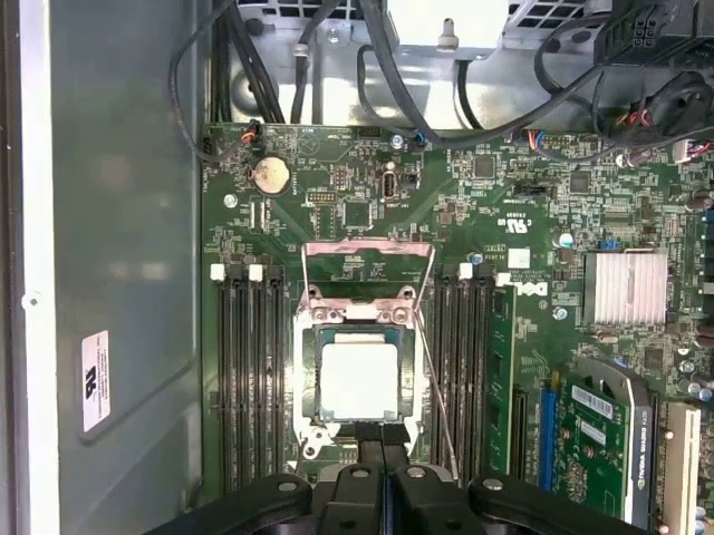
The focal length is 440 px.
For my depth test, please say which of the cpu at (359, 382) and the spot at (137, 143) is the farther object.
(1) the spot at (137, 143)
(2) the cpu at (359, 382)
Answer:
2
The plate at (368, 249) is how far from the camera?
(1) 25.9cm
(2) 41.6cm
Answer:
1
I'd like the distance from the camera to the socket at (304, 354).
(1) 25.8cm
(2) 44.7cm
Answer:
1
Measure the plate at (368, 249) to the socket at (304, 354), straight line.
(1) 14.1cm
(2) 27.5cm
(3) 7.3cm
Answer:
3
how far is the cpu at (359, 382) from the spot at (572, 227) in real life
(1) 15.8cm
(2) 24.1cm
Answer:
1
